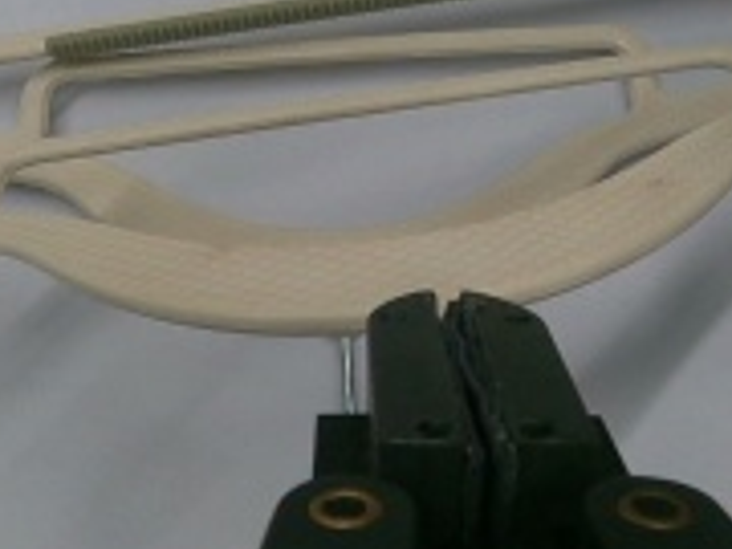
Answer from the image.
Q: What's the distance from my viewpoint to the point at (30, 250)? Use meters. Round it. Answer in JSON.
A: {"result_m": 0.14}
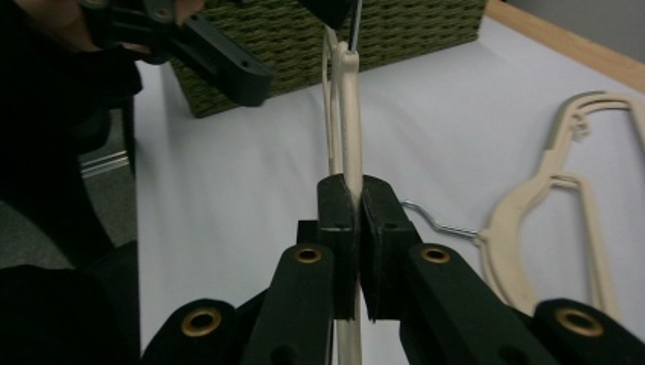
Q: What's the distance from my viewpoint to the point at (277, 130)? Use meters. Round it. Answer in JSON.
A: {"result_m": 0.34}
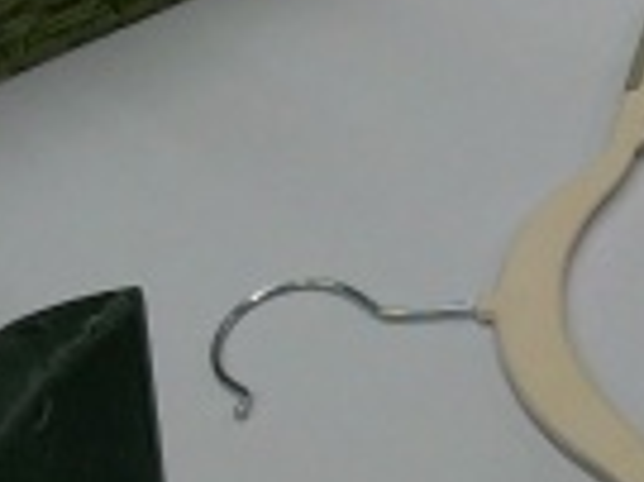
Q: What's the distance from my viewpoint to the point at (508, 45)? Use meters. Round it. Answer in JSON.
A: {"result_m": 0.41}
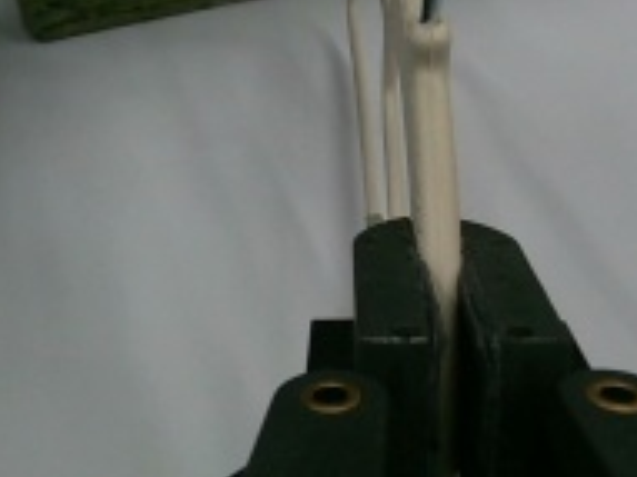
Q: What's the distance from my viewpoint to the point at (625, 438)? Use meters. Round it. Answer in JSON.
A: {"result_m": 0.06}
